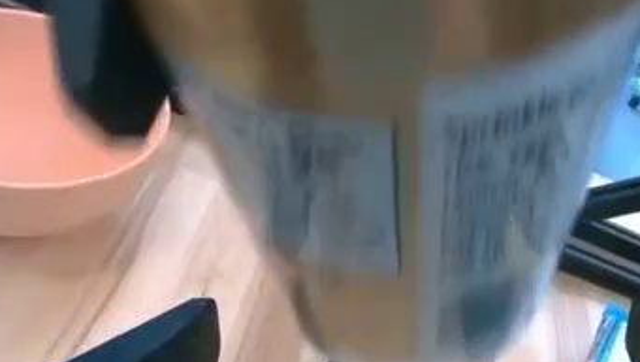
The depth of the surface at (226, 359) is 0.341 m.
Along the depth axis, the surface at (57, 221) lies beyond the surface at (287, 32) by 0.258 m.
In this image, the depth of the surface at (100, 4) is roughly 0.066 m.
